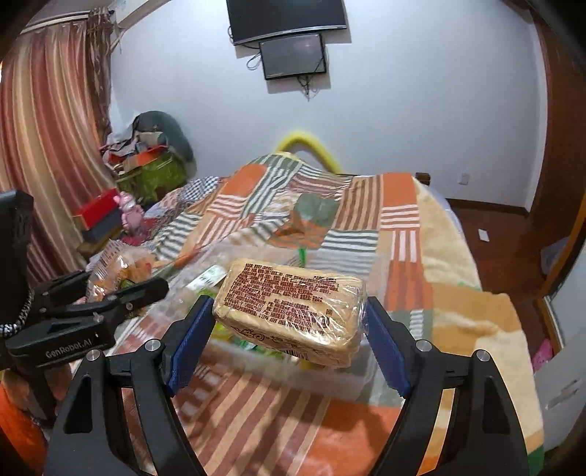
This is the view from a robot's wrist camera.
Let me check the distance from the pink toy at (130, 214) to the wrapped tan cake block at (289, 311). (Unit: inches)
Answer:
Approx. 45.5 in.
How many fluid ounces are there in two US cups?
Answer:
Two US cups hold 16 US fluid ounces.
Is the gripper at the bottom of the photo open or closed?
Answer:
Partly open, holding a package
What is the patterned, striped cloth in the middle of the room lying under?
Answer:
The striped cloth is under a clear plastic box.
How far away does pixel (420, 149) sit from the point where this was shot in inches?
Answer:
Approx. 50.0 in.
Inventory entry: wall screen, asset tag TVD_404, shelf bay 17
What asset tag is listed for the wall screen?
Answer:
TVD_404
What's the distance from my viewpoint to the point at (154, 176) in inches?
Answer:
Approx. 54.6 in.
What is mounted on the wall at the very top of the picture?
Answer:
A black flat screen
